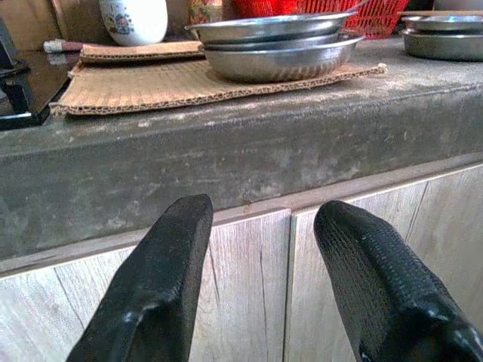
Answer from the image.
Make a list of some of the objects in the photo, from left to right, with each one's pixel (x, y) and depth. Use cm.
stainless steel bowl: [260, 66], 25.0 cm
stainless steel bowl: [282, 28], 22.8 cm
stainless steel bowl: [308, 42], 24.0 cm
stainless steel bowl: [435, 23], 37.1 cm
stainless steel bowl: [467, 47], 35.8 cm

